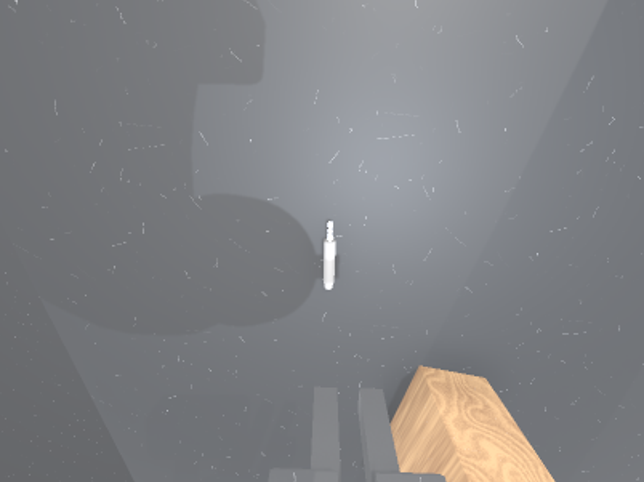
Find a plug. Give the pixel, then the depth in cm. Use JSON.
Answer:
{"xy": [329, 258], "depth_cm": 20.1}

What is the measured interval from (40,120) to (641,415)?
556 millimetres

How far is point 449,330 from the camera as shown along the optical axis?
23.4 centimetres

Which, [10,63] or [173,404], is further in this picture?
[173,404]

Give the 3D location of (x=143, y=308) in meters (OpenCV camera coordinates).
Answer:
(-0.146, 0.056, 0.224)

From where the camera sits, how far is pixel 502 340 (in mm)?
238

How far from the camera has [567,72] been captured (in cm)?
17.0

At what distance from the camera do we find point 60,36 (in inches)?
6.34

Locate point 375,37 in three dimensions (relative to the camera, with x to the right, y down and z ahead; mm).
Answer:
(30, -112, 163)

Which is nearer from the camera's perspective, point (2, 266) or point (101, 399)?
point (101, 399)

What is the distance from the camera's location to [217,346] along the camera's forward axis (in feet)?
0.783

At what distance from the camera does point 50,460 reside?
1.312m

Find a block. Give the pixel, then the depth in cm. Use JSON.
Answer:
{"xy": [479, 465], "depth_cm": 17.3}

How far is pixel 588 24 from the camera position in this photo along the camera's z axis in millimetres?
162

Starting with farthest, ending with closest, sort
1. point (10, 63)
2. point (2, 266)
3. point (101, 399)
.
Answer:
point (2, 266) → point (101, 399) → point (10, 63)

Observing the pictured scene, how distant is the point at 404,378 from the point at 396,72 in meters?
0.242

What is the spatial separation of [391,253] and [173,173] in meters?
0.161

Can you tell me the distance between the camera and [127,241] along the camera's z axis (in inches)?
8.03

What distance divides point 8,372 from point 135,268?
5.083ft
